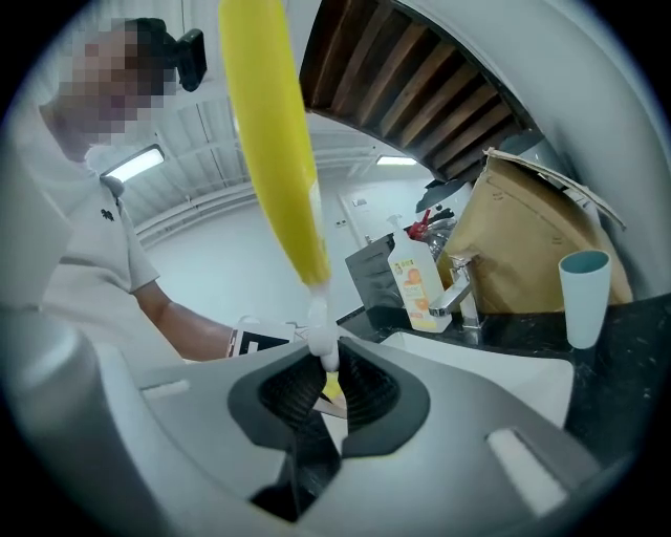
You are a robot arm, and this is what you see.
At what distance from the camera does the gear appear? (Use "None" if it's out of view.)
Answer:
None
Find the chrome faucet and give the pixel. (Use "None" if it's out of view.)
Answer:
column 461, row 295
